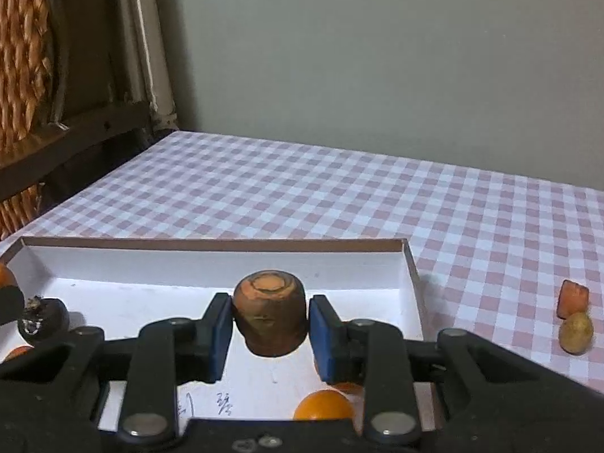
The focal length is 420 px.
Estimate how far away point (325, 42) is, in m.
0.539
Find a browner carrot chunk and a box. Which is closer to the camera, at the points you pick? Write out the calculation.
Browner carrot chunk: pixel (270, 318), depth ≈ 13.3 cm
Box: pixel (411, 272), depth ≈ 25.7 cm
Depths: 13.3 < 25.7
Closer to the camera: browner carrot chunk
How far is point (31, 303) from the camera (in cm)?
27.5
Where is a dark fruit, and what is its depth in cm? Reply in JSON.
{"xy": [43, 318], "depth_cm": 27.1}
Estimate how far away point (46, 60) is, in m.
0.571
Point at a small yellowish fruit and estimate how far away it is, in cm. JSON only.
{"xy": [574, 332], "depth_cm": 20.6}
